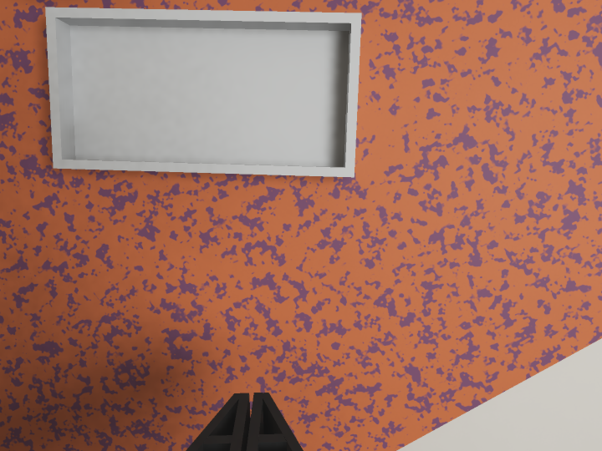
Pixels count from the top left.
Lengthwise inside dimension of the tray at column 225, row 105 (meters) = 0.09 m
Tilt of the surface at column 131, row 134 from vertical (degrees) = 90 deg
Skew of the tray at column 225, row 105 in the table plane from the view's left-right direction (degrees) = 2 deg
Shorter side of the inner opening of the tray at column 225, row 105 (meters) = 0.04 m
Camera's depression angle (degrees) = 82 deg
